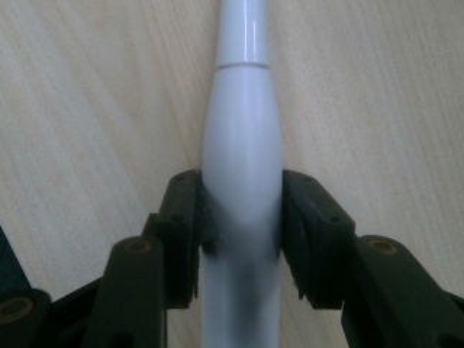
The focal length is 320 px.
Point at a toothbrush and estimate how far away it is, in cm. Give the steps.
Pixel: (242, 142)
Edges: (202, 174), (282, 174)
Size in the image = 282 - 202 = 80 px
Physical size ≈ 2.2 cm
Distance from the camera = focal length · physical size / size in the image = 320 · 2.2 / 80 = 8.8 cm
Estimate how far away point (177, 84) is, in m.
0.107
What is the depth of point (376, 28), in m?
0.103
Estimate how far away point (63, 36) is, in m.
0.104
